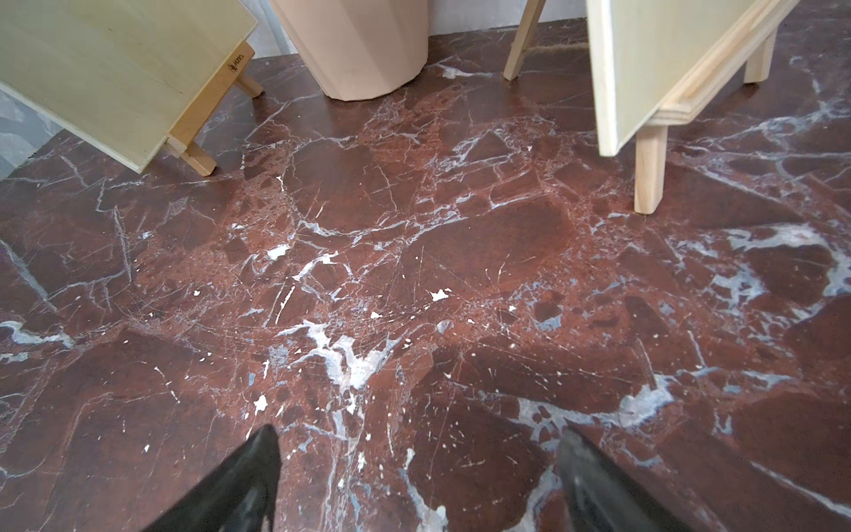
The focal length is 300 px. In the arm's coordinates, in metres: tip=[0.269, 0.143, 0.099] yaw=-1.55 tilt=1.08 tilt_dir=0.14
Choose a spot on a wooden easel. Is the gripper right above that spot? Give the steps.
Wooden easel: pixel (746, 45)
Going straight down, the gripper lands at: (450, 460)
Gap right in the image ≈ 0.193 m
Gap up in the image ≈ 0.188 m
Image right, in the arm's axes = (cos(yaw), sin(yaw)) = (cos(-1.55), sin(-1.55)) = (0.021, -1.000)
Image up, in the arm's axes = (-sin(yaw), cos(yaw)) = (1.000, 0.021)
Move = gap right · image right + gap up · image up = 0.193 · (0.021, -1.000) + 0.188 · (1.000, 0.021) = (0.192, -0.189) m
Goal = tip + move = (0.269, 0.143) + (0.192, -0.189) = (0.461, -0.046) m
Length of the move = √(0.192² + (-0.189)²) = 0.269 m
Lined up (within 0.02 m)? 0.269 ≥ 0.02, so no
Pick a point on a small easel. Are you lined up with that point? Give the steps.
Small easel: pixel (181, 146)
Going straight down, the gripper lands at: (450, 460)
Gap right in the image ≈ -0.267 m
Gap up in the image ≈ 0.266 m
Image right, in the arm's axes = (cos(yaw), sin(yaw)) = (cos(-1.55), sin(-1.55)) = (0.021, -1.000)
Image up, in the arm's axes = (-sin(yaw), cos(yaw)) = (1.000, 0.021)
Move = gap right · image right + gap up · image up = -0.267 · (0.021, -1.000) + 0.266 · (1.000, 0.021) = (0.260, 0.273) m
Goal = tip + move = (0.269, 0.143) + (0.260, 0.273) = (0.529, 0.416) m
Length of the move = √(0.260² + 0.273²) = 0.377 m
Lined up (within 0.02 m)? 0.377 ≥ 0.02, so no
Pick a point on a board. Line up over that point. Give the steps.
Board: pixel (111, 65)
Going straight down, the gripper lands at: (450, 460)
Gap right in the image ≈ -0.302 m
Gap up in the image ≈ 0.303 m
Image right, in the arm's axes = (cos(yaw), sin(yaw)) = (cos(-1.55), sin(-1.55)) = (0.021, -1.000)
Image up, in the arm's axes = (-sin(yaw), cos(yaw)) = (1.000, 0.021)
Move = gap right · image right + gap up · image up = -0.302 · (0.021, -1.000) + 0.303 · (1.000, 0.021) = (0.297, 0.308) m
Goal = tip + move = (0.269, 0.143) + (0.297, 0.308) = (0.566, 0.451) m
Length of the move = √(0.297² + 0.308²) = 0.428 m
Lined up before moving (within 0.02 m)? 0.428 ≥ 0.02, so no
